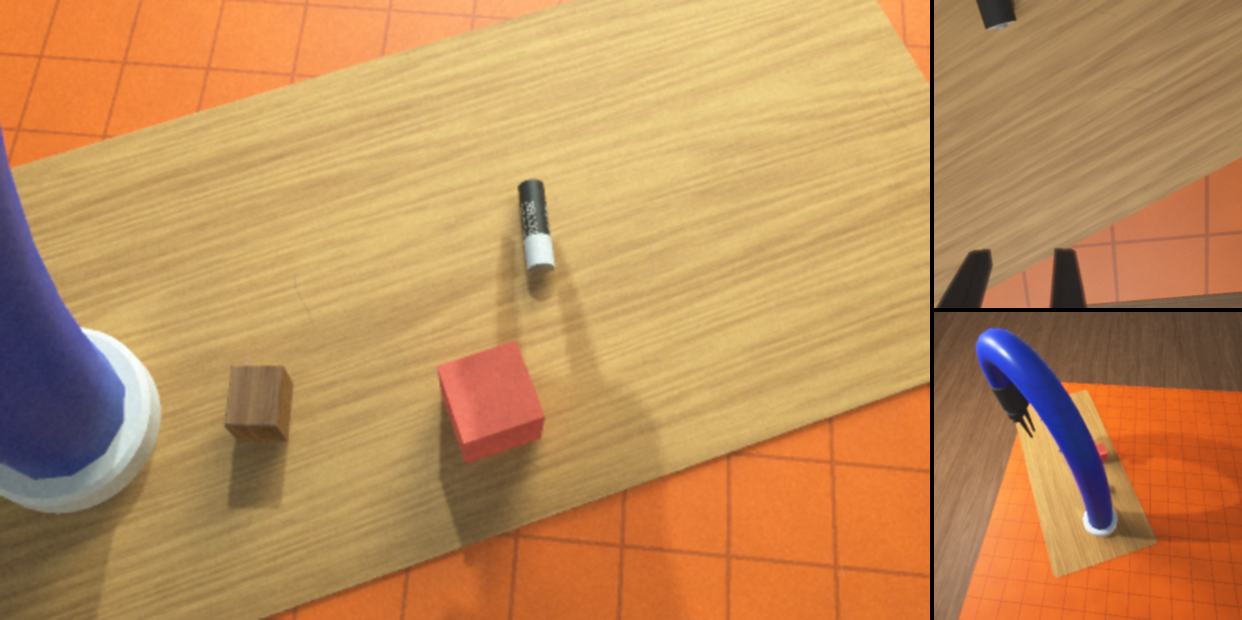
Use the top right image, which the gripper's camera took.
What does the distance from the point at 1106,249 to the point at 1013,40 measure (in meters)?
0.118

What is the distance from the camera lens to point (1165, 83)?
0.192m

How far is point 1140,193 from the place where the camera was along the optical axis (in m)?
0.207

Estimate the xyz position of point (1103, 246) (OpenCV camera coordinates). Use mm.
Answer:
(8, 50, 218)

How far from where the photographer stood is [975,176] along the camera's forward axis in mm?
201

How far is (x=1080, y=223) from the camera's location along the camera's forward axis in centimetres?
21.1

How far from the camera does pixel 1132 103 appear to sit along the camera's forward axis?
194 millimetres

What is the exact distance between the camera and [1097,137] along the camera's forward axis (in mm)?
198

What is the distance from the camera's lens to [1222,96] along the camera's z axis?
0.639 feet

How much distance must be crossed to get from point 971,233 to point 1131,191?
8.6 cm

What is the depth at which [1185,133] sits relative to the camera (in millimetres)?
199

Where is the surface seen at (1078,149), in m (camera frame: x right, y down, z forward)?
(-0.005, -0.002, 0.199)

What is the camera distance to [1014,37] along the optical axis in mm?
183

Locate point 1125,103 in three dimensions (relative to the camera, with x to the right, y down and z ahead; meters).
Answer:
(0.018, -0.024, 0.194)
